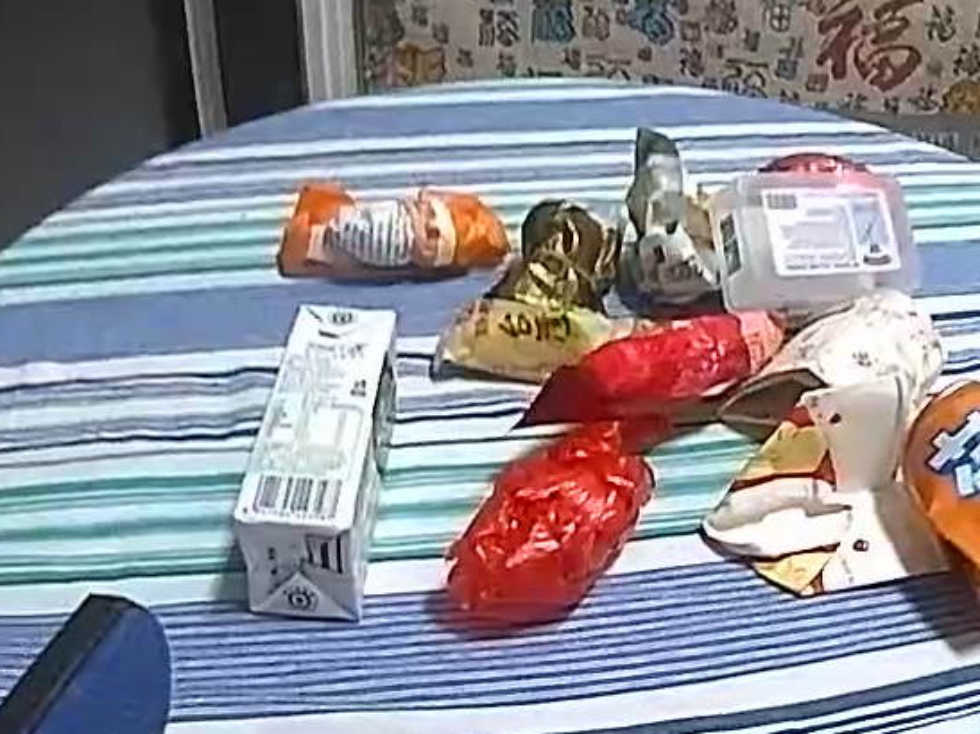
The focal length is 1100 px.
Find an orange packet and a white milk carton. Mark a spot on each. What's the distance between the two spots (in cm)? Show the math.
Orange packet: at (396, 228), depth ≈ 51.2 cm
White milk carton: at (319, 464), depth ≈ 34.6 cm
Offset in the image plane ≈ 8.5 cm
Depth offset = 51.2 - 34.6 = 16.6 cm
Distance = √(offset in the image plane² + depth offset²) = √(8.5² + 16.6²) = 18.6 cm
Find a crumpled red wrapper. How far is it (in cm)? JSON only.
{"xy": [549, 527], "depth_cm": 35.1}
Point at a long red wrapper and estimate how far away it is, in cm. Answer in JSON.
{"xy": [660, 366], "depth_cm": 42.1}
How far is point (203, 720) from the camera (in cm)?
30.4
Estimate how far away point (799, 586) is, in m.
0.37
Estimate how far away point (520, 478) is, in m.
0.37
